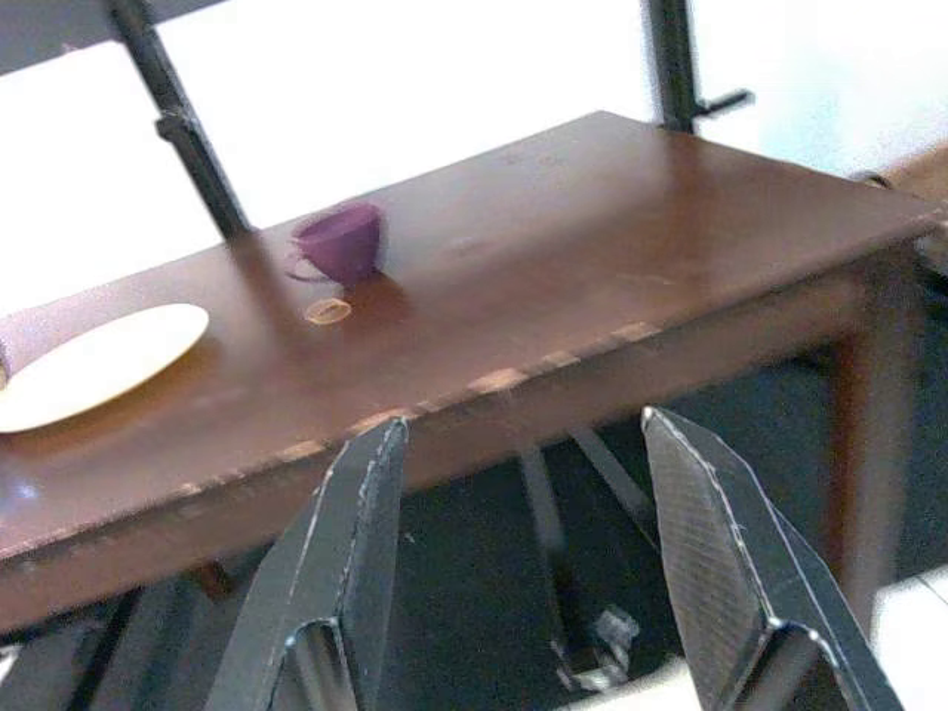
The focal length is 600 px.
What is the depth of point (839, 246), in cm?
38.3
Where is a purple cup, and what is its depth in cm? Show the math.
Position in the image: (341, 243)
Endpoints: (293, 236), (379, 248)
Size in the image = √((379 − 293)² + (248 − 236)²) = 87 px
Physical size ≈ 8.2 cm
Depth = focal length × physical size / size in the image = 600 × 8.2 / 87 = 56.6 cm
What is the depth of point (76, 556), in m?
0.377
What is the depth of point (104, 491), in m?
0.387
